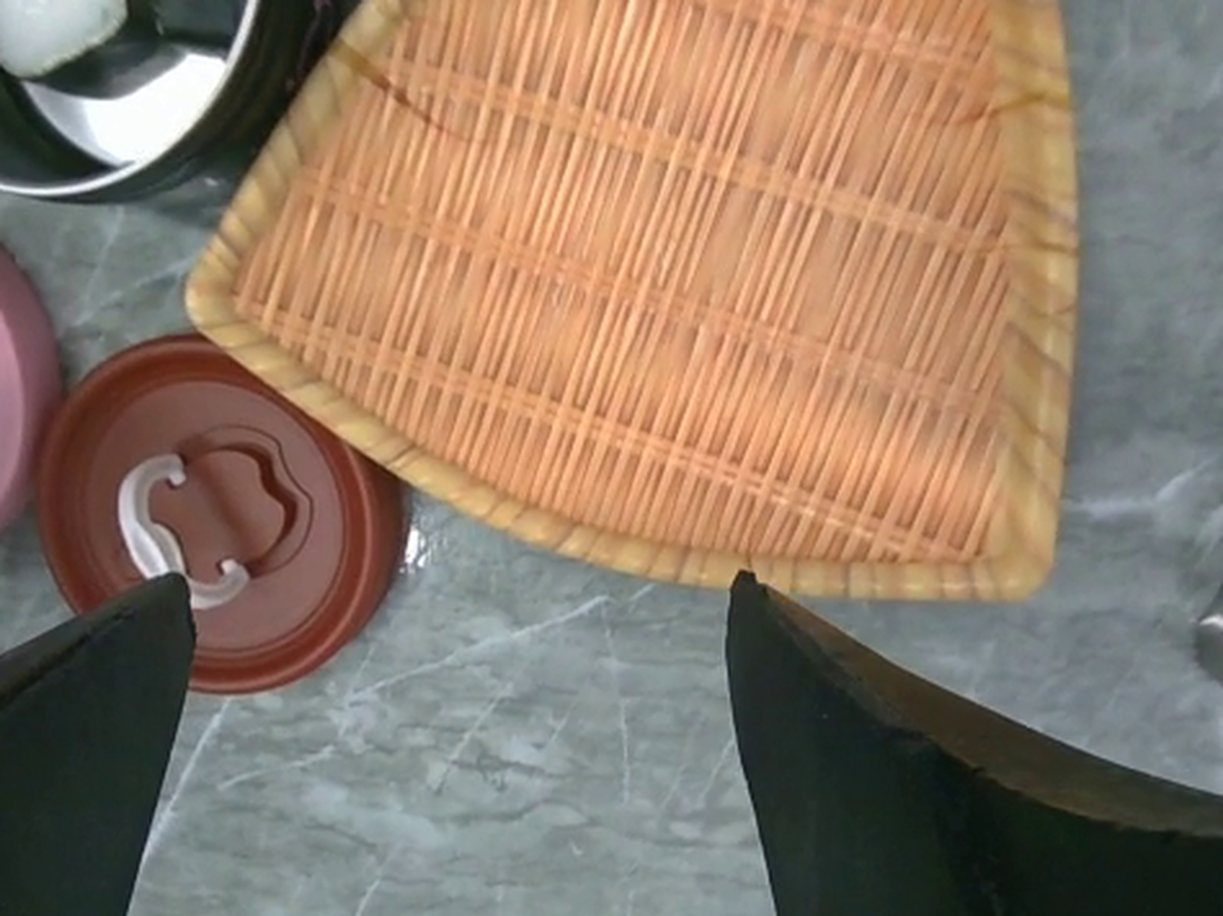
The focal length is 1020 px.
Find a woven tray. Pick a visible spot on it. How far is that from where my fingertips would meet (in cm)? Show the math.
Where the fingertips would meet: at (452, 601), depth: about 14.9 cm
Woven tray: at (677, 248), depth: about 28.2 cm
Ahead = object depth - fingertip depth = 28.2 - 14.9 = 13.3 cm
Right of the fingertips: about 5.8 cm
Down from the fingertips: about -8.1 cm
Total distance = sqrt(ahead^2 + right^2 + down^2) = sqrt(13.3^2 + 5.8^2 + (-8.1)^2) = 16.6 cm
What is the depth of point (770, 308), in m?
0.279
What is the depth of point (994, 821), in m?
0.069
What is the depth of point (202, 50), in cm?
25.9
